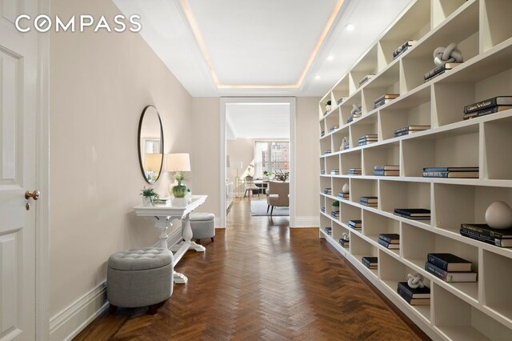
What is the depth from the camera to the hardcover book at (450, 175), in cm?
191.8
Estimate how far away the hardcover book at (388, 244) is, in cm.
273.6
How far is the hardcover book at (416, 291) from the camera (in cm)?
238.3
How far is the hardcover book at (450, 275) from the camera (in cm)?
193.3
